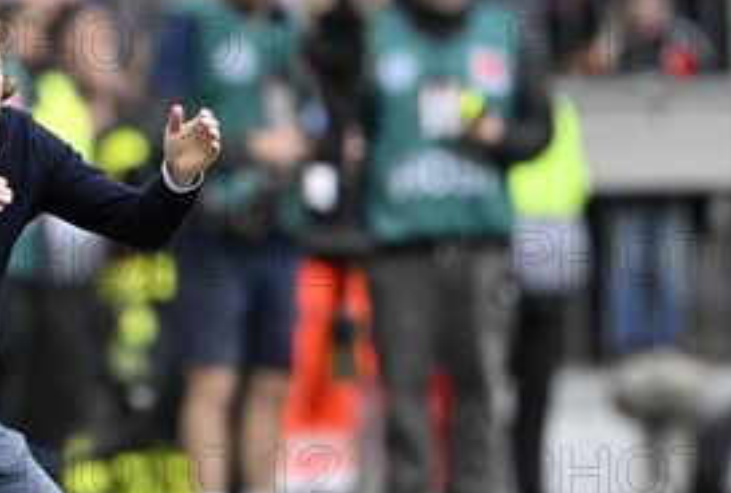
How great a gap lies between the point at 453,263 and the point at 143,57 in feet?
12.0

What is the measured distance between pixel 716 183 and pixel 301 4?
2.43m

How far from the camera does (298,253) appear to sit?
52.7ft

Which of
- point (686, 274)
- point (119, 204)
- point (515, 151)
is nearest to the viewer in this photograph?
point (119, 204)

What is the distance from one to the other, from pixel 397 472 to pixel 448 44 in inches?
70.6

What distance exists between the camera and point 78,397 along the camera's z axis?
51.7 ft

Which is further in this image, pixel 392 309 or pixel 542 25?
pixel 542 25

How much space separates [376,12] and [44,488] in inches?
285

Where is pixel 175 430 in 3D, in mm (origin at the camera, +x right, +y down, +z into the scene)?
(-861, 831, 17404)

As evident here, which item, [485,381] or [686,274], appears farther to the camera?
[686,274]

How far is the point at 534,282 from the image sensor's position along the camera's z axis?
19.4 metres

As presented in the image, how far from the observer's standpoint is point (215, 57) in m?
15.6

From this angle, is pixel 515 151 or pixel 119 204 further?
pixel 515 151

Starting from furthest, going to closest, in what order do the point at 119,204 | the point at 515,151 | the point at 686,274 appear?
the point at 686,274 > the point at 515,151 > the point at 119,204

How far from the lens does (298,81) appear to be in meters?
15.8

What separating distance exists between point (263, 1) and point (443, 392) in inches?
170

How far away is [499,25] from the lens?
1601 cm

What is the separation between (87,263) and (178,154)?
7.31 m

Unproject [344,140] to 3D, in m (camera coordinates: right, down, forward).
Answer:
(-0.09, -0.44, 15.90)

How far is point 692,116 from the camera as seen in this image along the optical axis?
20.8m

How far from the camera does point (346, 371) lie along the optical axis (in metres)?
17.3

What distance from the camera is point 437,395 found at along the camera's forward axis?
775 inches

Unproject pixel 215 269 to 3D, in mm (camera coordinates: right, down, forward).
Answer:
(-603, 91, 15475)
